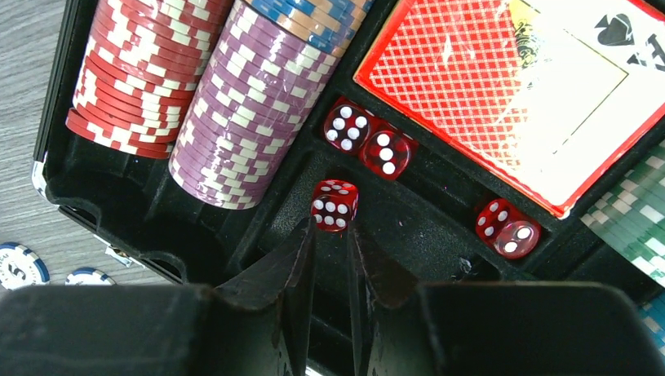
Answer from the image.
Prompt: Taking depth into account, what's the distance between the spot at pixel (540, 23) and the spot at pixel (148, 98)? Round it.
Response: approx 0.13 m

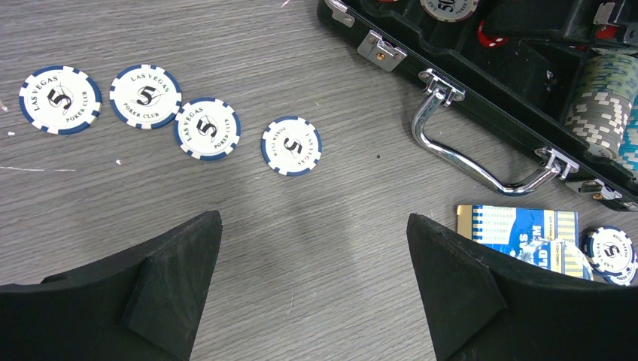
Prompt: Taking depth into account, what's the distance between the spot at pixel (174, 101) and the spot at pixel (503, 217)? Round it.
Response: approx 0.23 m

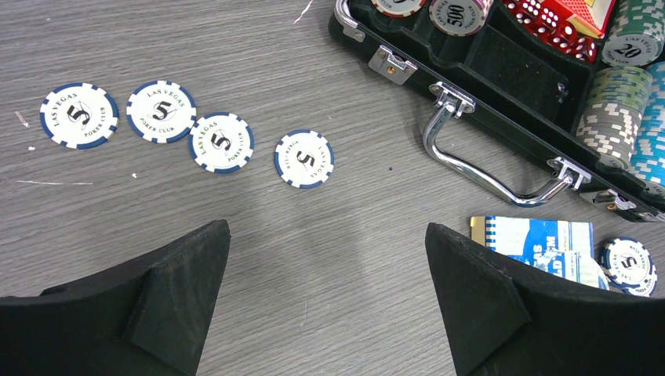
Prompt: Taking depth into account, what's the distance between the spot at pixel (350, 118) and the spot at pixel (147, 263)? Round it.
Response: approx 0.17 m

